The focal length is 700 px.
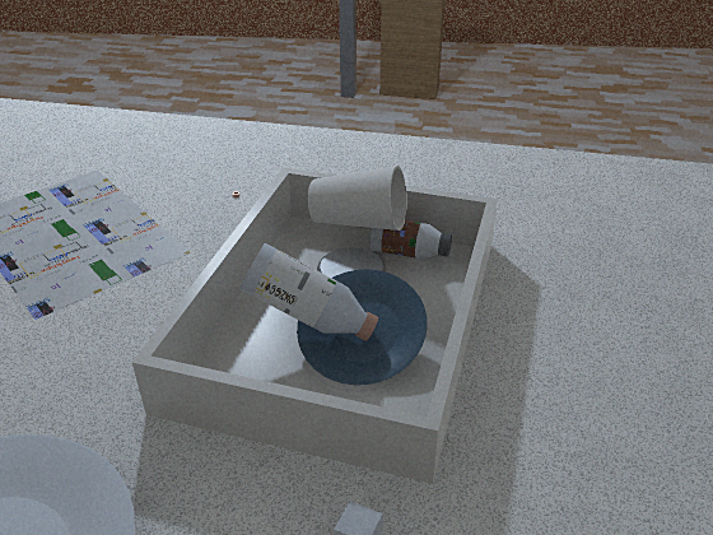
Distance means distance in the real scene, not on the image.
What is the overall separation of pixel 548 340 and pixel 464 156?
45.0 cm

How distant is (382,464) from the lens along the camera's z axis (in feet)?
2.17

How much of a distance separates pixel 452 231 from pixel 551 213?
0.18m

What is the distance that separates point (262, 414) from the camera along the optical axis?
0.67 meters

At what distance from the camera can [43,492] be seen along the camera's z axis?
0.65 meters

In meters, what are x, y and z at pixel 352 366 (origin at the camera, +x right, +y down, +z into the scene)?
(-0.005, 0.108, 0.769)

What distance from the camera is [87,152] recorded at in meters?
1.18

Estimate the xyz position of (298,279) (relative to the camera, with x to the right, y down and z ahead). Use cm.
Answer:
(-6.1, 1.3, 74.5)

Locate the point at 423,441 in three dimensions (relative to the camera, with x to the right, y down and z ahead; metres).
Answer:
(0.060, 0.154, 0.627)

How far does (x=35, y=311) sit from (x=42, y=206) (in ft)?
0.81

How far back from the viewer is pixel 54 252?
95.4 cm

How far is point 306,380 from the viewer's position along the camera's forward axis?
76.1 centimetres

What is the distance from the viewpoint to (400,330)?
0.79 m

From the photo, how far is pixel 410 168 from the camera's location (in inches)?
44.73

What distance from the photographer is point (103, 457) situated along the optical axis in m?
0.66
